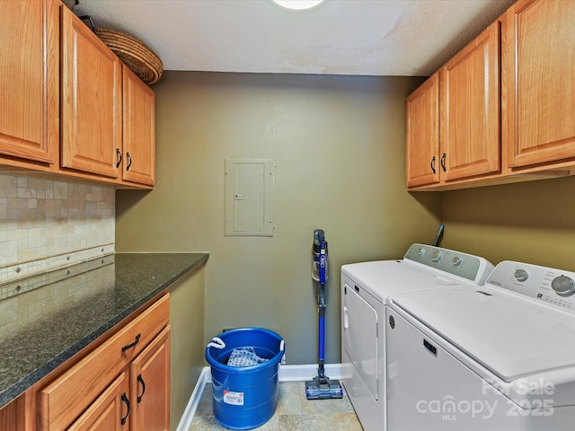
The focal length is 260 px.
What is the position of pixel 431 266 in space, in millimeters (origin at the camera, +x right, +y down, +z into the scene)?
(907, 319, 1609)

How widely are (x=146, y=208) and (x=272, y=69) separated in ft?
4.55

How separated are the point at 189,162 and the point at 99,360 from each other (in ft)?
4.72

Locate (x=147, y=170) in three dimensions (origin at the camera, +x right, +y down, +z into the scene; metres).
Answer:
(-0.98, -0.32, 1.80)

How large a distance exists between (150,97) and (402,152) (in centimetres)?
192

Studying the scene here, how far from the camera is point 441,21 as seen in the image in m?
1.39

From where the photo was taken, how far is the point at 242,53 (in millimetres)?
1674

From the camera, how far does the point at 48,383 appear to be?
610mm

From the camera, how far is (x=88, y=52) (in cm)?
121

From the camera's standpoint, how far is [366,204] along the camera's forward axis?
2.01m

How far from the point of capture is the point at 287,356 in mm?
1980

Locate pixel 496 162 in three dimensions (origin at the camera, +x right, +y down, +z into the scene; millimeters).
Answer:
(962, -242, 1179)

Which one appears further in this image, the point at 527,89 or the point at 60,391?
the point at 527,89

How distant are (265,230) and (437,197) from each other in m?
1.39

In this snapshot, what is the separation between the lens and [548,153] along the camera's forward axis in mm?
966

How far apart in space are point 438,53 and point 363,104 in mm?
545

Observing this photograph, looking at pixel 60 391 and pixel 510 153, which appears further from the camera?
pixel 510 153

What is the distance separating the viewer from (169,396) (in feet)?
4.17

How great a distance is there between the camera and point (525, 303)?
1.02 m

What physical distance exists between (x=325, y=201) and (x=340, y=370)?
1306 mm

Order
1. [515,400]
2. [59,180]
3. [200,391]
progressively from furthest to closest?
[200,391], [59,180], [515,400]

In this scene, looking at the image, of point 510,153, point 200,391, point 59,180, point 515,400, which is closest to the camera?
point 515,400

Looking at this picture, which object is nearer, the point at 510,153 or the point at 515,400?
the point at 515,400
